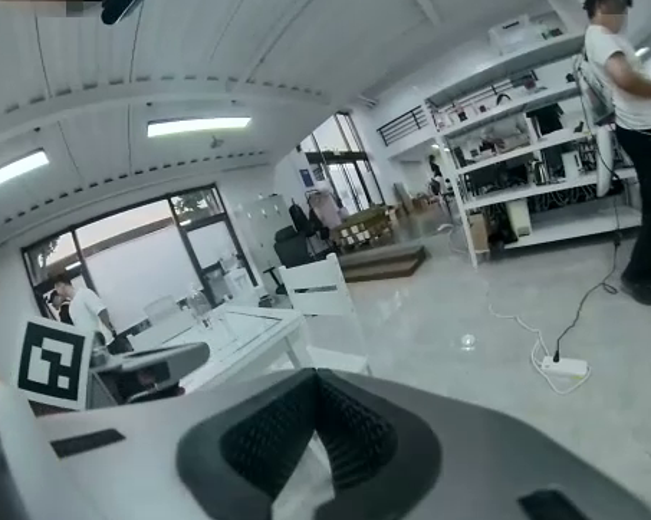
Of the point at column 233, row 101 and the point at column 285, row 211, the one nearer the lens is the point at column 233, row 101.
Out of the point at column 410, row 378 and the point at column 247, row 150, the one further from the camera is the point at column 247, row 150.
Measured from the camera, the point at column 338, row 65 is 7.7 ft away.
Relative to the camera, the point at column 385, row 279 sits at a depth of 9.5 ft.
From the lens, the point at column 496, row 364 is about 3.0 ft away.
